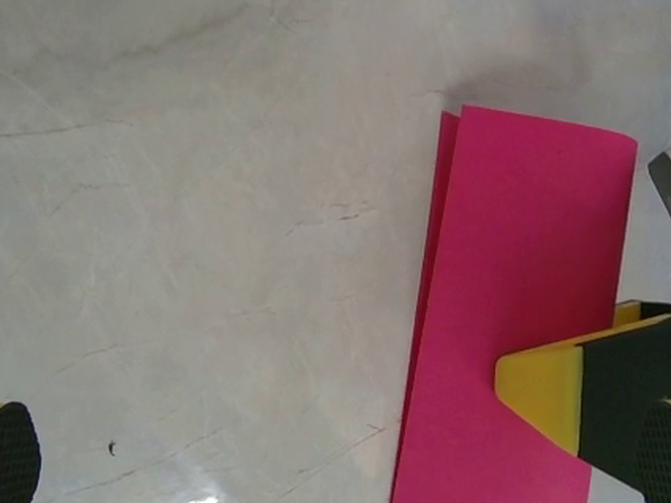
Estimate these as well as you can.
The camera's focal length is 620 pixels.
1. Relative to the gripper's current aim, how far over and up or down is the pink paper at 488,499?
0.060 metres to the right, 0.133 metres down.
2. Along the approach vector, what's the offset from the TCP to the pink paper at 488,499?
0.093 metres.
